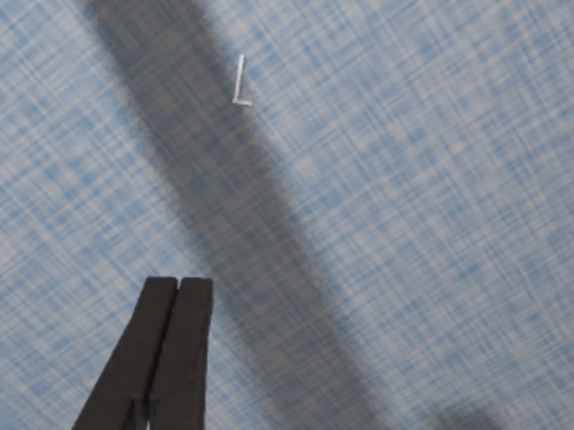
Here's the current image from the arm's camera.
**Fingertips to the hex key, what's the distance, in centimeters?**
25.1

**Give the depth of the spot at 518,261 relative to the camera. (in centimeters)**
44.0

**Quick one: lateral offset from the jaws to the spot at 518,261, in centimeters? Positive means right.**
+23.1

